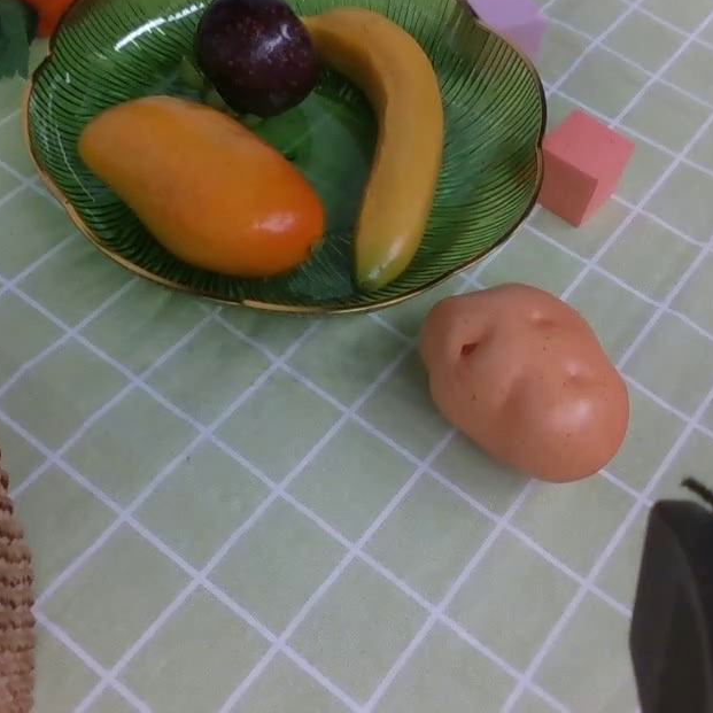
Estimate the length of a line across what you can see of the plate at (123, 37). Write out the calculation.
True span ~ 24.8 cm
Edge pixels: (30, 81), (542, 172)
Apparent span = sqrt((542 - 30)**2 + (172 - 81)**2) = 520 px
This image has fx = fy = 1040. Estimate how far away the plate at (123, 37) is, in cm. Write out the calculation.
Depth = focal length * true span / apparent span = 1040 * 24.8 / 520 = 49.6 cm
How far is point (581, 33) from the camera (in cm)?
62.3
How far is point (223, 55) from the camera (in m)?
0.497
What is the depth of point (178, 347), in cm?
46.1
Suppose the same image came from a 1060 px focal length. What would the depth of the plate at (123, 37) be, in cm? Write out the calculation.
Depth = focal length * true span / apparent span = 1060 * 24.8 / 520 = 50.6 cm
